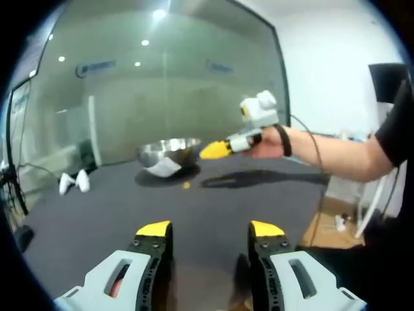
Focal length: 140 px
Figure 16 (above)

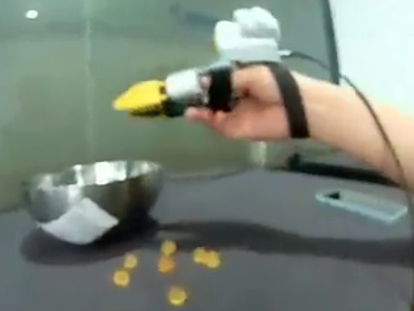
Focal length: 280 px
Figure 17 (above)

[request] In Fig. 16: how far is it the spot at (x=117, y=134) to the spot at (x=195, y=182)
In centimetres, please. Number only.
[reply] 52.1
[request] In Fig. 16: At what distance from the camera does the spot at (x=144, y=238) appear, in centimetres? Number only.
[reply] 7.2
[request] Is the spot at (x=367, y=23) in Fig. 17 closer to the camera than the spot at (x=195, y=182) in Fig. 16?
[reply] No
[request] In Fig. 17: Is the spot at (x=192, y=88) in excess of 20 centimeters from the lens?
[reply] Yes
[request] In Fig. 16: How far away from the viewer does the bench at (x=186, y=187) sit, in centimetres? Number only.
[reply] 31.6
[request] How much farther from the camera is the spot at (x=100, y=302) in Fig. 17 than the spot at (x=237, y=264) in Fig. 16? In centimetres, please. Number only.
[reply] 7.9
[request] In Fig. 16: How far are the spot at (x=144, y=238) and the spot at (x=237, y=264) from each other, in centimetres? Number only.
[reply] 10.9
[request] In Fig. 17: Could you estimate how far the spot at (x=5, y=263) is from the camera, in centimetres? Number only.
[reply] 25.9
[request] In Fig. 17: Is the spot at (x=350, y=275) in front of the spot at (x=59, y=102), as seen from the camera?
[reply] Yes
